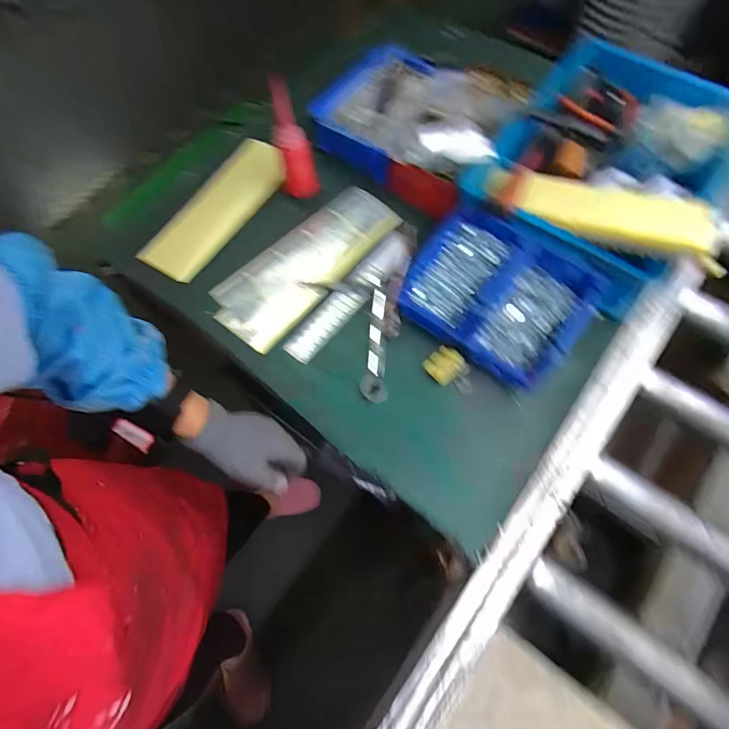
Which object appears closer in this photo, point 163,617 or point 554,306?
point 163,617

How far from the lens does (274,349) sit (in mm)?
539

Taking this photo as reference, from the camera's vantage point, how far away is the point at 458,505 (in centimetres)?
46.1

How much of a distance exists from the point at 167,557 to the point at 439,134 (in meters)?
0.619

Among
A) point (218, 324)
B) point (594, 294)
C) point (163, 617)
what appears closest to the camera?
point (163, 617)

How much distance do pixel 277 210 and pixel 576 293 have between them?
439mm

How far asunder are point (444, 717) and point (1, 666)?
0.397 meters

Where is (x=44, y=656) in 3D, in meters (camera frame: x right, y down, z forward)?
(-0.152, 0.139, 0.193)

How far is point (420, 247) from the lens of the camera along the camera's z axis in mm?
538

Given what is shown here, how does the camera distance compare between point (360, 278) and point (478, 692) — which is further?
point (360, 278)

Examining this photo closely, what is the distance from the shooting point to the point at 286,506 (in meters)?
1.145

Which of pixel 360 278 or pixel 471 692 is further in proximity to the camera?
pixel 360 278

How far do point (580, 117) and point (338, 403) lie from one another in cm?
53.2

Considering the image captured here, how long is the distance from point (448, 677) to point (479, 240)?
499mm

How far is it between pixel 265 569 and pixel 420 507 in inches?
34.58

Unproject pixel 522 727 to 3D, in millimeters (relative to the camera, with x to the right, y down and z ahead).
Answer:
(153, 353, 395)

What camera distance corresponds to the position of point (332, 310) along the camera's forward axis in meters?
0.561

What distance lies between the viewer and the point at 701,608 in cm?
59.8

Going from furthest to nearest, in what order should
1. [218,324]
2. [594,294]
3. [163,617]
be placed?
[218,324] → [594,294] → [163,617]

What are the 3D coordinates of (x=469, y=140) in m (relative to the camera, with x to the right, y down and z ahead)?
(0.141, -0.300, 0.546)

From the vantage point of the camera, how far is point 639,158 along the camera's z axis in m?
0.543

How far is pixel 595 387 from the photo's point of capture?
525 mm

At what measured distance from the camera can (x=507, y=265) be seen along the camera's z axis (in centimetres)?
52.3
